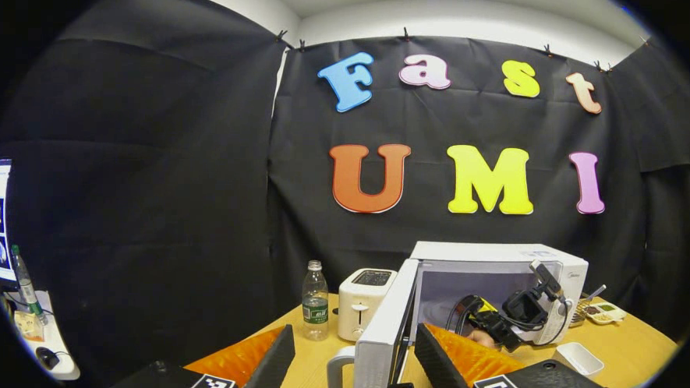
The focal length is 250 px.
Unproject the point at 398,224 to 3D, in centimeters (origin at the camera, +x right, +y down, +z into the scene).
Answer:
(19.5, 12.8, 89.7)

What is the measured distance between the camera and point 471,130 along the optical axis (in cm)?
87.4

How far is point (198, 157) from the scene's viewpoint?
0.76 metres

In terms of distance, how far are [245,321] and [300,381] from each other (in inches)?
24.44

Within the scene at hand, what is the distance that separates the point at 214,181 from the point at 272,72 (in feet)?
2.18

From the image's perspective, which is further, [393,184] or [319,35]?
[319,35]

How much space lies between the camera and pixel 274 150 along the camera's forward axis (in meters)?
1.02

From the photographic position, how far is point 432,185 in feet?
2.92

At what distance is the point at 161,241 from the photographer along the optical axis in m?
0.63

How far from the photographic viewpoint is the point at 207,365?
76 millimetres

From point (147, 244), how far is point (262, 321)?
1.937 feet

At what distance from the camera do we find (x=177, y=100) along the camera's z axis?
0.68 meters

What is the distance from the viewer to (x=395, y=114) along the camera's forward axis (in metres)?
0.98

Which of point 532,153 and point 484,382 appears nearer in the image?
point 484,382

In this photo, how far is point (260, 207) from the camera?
959 millimetres

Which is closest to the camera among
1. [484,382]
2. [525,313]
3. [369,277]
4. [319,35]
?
[484,382]

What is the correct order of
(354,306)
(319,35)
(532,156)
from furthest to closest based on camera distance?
1. (319,35)
2. (532,156)
3. (354,306)

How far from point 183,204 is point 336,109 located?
0.76 metres

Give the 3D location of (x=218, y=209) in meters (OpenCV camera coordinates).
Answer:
(-0.454, 0.055, 0.813)

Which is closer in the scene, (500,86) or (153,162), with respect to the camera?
(153,162)

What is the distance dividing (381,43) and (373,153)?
2.365 ft

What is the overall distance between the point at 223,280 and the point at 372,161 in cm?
76.3

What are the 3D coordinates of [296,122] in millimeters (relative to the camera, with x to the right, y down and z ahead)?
(-217, -363, 1058)
